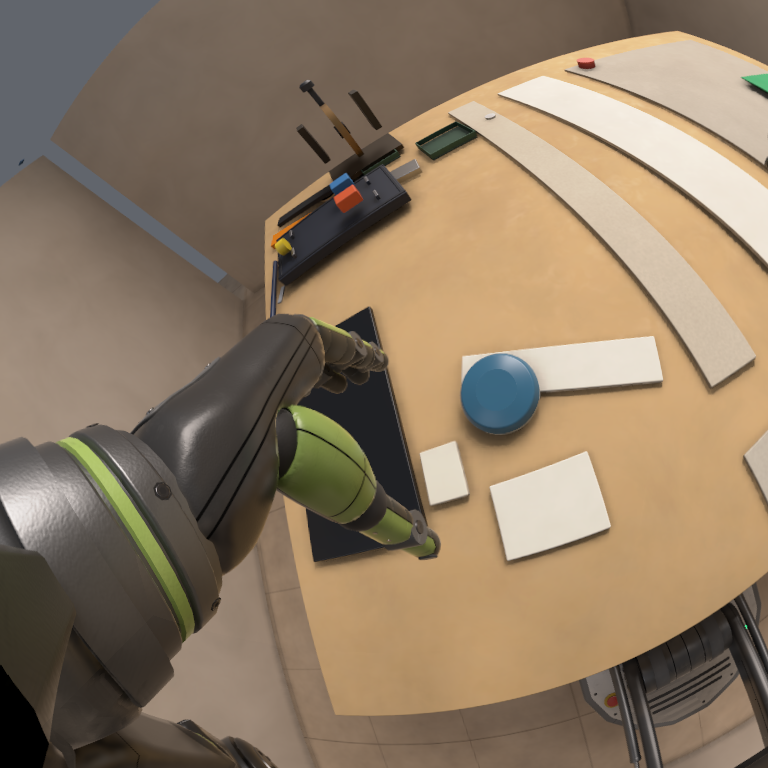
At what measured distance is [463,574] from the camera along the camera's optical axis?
13.64 inches

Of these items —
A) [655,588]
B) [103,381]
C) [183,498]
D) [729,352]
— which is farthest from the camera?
[103,381]

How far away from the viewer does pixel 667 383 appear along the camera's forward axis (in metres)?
0.30

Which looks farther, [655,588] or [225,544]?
[655,588]

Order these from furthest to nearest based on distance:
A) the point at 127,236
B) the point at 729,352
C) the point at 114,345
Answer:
the point at 127,236
the point at 114,345
the point at 729,352

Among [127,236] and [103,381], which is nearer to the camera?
[103,381]

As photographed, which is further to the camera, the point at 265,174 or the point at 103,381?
the point at 265,174

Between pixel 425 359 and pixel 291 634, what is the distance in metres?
1.40

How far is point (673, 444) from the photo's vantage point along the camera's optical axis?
0.913 ft

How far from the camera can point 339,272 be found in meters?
0.68

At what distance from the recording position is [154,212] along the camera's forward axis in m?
1.60

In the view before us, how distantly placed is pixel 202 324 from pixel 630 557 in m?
2.20

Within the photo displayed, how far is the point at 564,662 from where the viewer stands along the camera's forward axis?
0.803ft

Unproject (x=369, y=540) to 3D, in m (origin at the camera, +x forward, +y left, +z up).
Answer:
(0.409, 0.019, -0.202)

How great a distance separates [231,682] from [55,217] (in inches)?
91.54

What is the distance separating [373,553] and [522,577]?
0.634ft

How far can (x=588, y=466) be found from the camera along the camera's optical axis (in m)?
0.32

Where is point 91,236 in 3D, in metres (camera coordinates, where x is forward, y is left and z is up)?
(1.255, 1.591, 0.802)

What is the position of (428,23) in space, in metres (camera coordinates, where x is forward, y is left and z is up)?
(1.096, -0.241, 1.949)

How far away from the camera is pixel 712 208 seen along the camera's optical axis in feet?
1.00

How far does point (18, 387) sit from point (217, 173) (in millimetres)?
1543

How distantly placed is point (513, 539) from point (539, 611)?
9.1cm

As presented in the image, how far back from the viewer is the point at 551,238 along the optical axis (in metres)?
0.46
